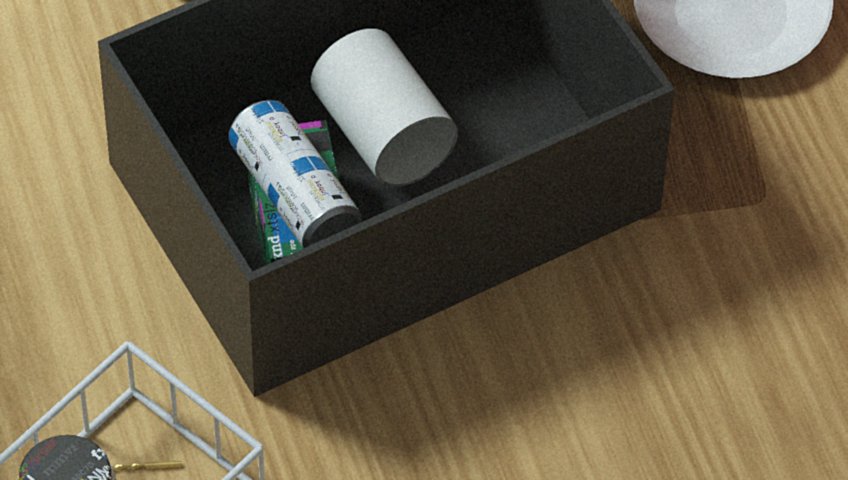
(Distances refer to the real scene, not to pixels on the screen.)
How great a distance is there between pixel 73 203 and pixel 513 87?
1.263ft

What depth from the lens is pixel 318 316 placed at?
2959mm

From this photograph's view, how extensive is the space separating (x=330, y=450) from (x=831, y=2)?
23.80 inches

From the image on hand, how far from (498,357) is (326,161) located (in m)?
0.211

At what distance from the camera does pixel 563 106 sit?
3166mm

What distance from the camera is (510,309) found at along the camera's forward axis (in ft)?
10.028

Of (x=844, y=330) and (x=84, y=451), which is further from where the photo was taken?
(x=844, y=330)

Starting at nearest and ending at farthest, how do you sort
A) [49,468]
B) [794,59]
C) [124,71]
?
1. [49,468]
2. [124,71]
3. [794,59]

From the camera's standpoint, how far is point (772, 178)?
3132 mm

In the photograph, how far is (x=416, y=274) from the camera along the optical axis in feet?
9.801

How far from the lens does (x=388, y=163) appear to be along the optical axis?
3077mm

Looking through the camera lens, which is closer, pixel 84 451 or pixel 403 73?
pixel 84 451

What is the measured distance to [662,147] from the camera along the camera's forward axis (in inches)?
119.40

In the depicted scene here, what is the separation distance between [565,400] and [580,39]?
308 millimetres

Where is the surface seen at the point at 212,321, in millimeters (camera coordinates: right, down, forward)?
(-171, 66, 3028)

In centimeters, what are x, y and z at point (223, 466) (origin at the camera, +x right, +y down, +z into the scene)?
(-15.8, 17.9, 296.5)

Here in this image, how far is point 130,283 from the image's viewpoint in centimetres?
306.6
